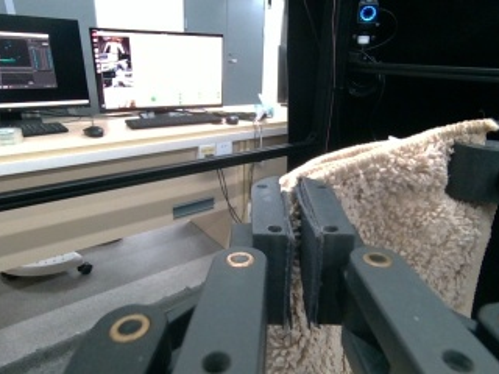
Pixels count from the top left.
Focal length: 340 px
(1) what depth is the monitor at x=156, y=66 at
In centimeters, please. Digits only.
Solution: 157.8
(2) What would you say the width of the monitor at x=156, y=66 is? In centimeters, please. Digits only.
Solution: 35.7
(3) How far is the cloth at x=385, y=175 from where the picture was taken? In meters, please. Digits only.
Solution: 0.132
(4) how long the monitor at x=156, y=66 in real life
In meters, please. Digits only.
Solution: 0.613
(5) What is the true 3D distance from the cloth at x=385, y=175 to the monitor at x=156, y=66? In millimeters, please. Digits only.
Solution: 1634
